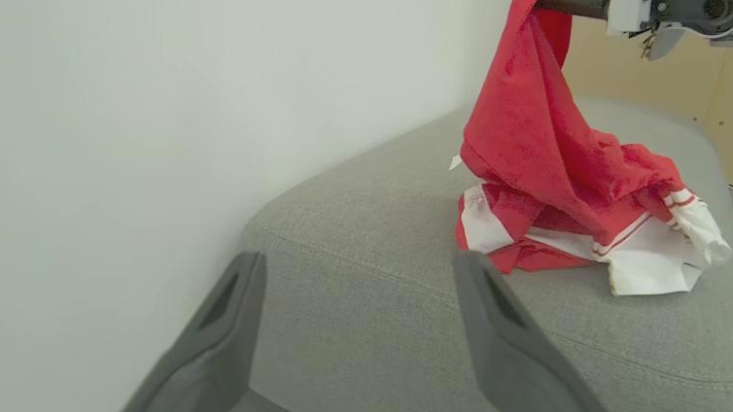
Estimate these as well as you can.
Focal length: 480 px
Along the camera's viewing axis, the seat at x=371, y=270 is 0.46m out.
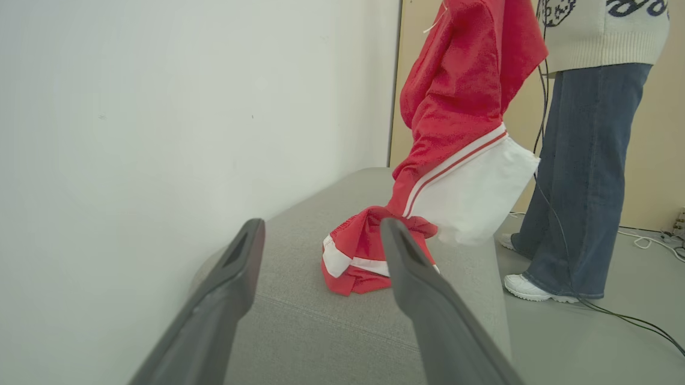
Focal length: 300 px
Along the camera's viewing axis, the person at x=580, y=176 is 0.80m out.
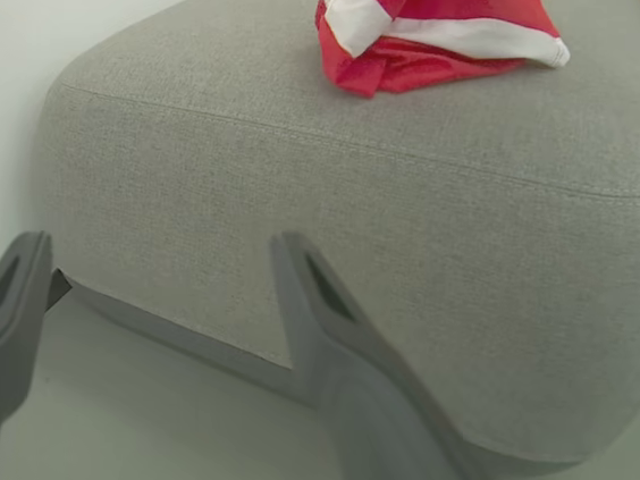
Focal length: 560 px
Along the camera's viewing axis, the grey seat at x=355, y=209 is 0.41m out.
